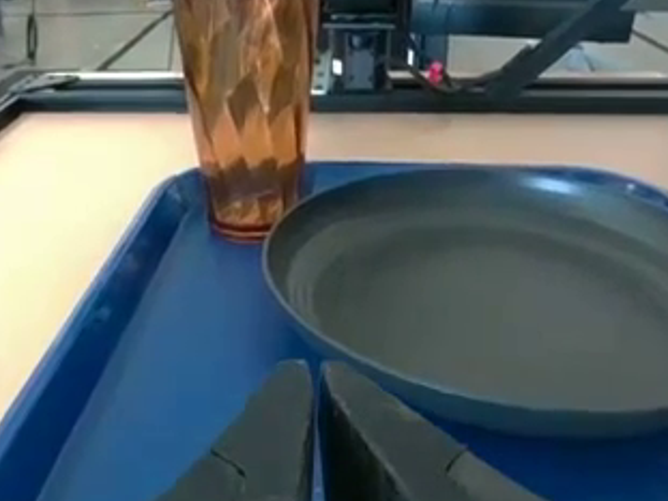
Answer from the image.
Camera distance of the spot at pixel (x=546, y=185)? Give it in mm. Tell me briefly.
Maybe 475 millimetres.
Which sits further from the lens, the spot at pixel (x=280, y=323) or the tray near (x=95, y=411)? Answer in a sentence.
I think the spot at pixel (x=280, y=323).
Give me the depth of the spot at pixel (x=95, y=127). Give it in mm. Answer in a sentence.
I'd estimate 687 millimetres.
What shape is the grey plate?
The grey plate is round.
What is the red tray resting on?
The tray is blue, not red; it's on a pale tabletop.
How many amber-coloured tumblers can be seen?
There is one amber-coloured tumbler.
